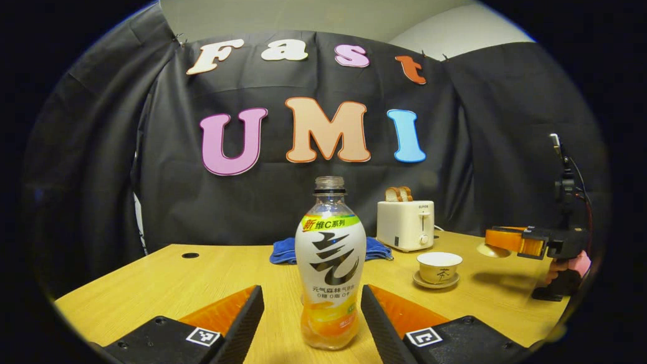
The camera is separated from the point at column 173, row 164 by 68.6 centimetres.
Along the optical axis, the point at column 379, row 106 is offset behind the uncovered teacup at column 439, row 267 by 66.3 centimetres.
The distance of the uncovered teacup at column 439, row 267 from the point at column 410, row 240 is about 28.3 centimetres.
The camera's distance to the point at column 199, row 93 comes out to 76.5 centimetres.
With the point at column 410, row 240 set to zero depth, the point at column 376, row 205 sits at 32.6 centimetres.
